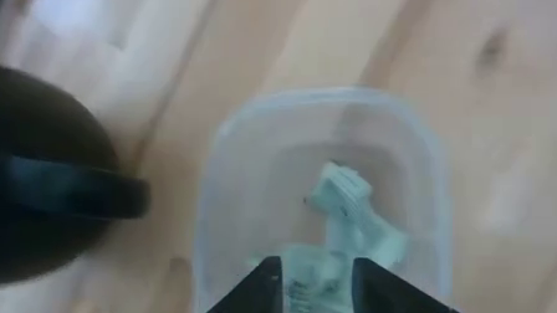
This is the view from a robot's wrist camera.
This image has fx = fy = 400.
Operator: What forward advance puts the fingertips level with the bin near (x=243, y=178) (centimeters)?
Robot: 10.7 centimeters ahead.
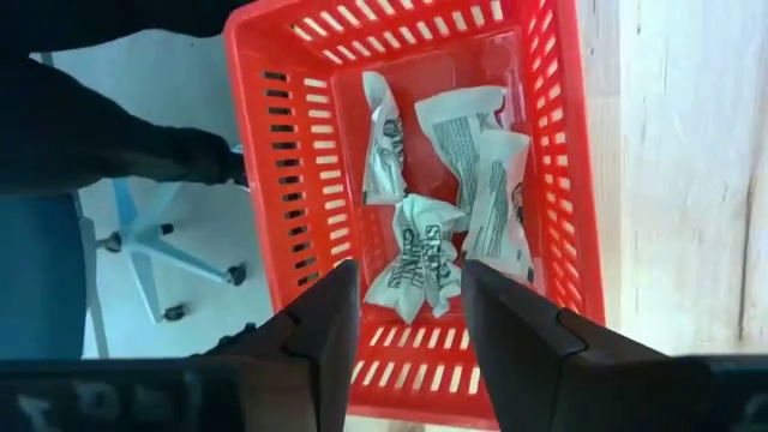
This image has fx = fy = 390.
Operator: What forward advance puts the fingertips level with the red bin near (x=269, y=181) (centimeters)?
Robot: 4.8 centimeters ahead.
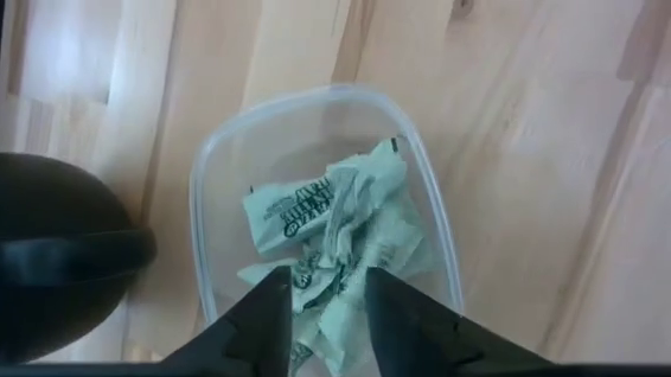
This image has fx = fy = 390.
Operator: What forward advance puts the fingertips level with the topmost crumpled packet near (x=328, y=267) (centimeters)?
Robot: 4.4 centimeters ahead.
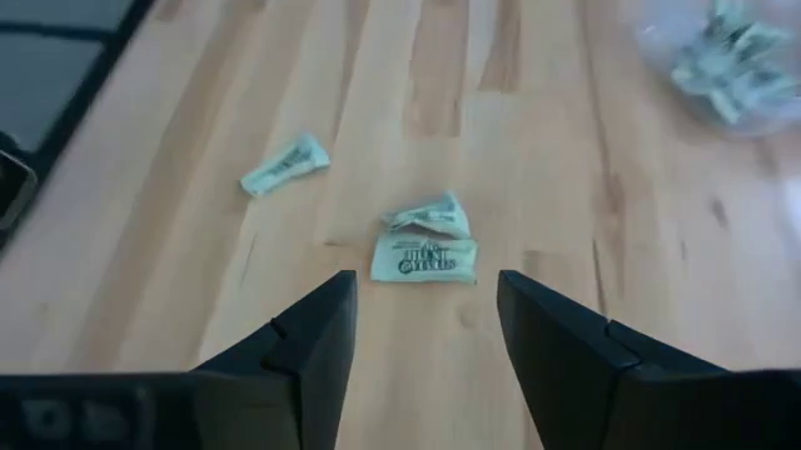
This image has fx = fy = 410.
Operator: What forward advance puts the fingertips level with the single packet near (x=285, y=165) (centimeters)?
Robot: 17.3 centimeters ahead.
